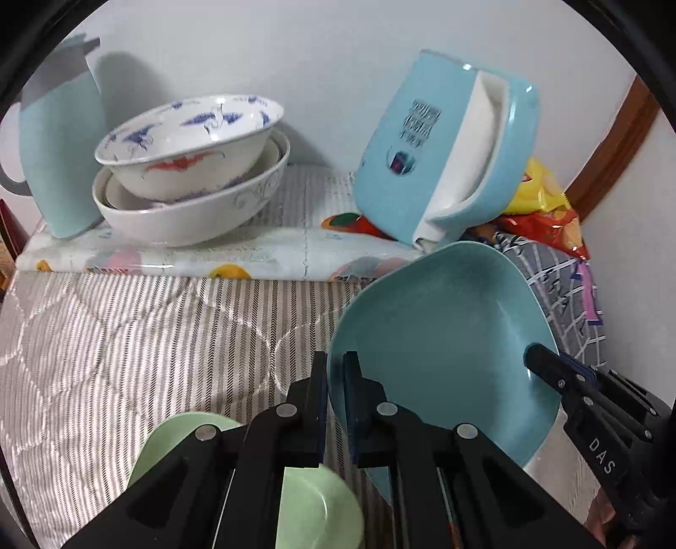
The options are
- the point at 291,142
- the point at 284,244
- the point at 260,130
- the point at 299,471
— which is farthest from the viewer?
the point at 291,142

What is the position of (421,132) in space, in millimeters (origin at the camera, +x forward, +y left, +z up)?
(178, -73, 134)

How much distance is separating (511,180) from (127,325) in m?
0.312

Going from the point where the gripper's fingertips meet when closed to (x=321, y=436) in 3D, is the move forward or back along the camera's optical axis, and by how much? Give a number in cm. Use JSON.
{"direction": "back", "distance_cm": 5.9}

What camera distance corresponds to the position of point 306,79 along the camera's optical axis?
221 mm

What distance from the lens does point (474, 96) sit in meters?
0.133

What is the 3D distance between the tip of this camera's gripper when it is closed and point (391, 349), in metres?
0.032

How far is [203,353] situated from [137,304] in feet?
0.266

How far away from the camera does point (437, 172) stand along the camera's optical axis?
0.190 m

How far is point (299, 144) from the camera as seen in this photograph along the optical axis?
297mm

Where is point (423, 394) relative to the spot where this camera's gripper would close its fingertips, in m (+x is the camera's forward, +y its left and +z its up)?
(0.003, -0.051, -0.023)

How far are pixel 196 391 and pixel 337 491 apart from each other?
4.66 inches

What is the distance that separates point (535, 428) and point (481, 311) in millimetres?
93

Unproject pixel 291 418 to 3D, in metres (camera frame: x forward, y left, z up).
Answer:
(0.074, 0.013, -0.039)

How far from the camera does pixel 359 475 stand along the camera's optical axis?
6.02 inches

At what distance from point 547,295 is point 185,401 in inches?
14.20

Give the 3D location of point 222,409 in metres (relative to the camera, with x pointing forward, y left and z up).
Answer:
(0.158, 0.079, -0.082)

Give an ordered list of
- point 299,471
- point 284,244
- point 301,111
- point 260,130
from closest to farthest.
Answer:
point 299,471
point 260,130
point 284,244
point 301,111

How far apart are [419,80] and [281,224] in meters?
0.195

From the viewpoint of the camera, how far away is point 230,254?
19.8 centimetres

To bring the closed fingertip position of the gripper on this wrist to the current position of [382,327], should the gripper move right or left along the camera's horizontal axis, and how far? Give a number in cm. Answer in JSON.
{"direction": "right", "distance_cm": 2.6}

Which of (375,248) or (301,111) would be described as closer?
(375,248)

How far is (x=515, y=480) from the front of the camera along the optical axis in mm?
42

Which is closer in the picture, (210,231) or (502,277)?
(502,277)

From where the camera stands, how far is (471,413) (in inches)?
5.28

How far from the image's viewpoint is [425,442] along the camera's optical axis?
6.2 cm

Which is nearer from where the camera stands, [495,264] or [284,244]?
[495,264]
